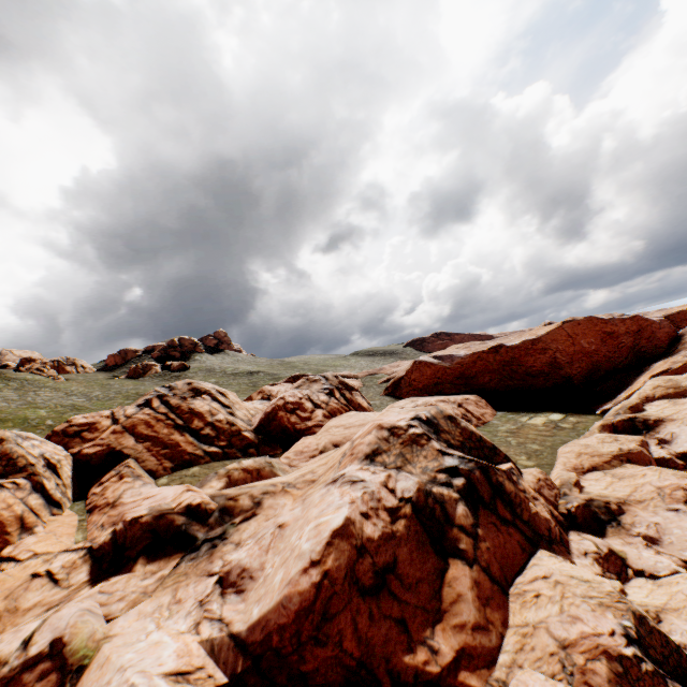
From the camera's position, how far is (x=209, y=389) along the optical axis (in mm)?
36844

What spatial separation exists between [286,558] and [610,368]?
51584 mm

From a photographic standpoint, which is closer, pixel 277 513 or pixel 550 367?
pixel 277 513

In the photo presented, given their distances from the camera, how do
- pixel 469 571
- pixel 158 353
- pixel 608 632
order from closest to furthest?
pixel 608 632 → pixel 469 571 → pixel 158 353

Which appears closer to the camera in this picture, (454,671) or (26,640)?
(454,671)

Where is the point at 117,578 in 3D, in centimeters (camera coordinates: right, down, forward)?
(-975, 1012, 1482)

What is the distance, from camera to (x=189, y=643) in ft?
33.8

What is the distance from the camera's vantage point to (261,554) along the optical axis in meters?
13.6

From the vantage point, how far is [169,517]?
1703cm

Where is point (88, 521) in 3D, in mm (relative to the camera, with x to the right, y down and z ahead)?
(-15853, 11047, 21359)

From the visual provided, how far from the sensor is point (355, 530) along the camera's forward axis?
35.2 ft

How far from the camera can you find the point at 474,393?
157ft

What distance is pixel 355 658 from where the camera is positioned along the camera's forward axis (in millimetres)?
8961

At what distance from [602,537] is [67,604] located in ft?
73.3

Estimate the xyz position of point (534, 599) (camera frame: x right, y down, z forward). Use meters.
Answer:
(5.75, 7.73, 10.38)

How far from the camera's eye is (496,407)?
41.1m

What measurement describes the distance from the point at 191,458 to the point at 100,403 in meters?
33.5

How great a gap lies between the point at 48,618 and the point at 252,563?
23.6 feet

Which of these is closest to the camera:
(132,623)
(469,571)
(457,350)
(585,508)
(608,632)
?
(608,632)

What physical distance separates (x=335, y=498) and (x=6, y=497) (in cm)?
2036

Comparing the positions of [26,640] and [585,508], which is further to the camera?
[585,508]

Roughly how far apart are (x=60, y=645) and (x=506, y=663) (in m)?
13.8

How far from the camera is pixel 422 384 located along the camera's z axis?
160 ft
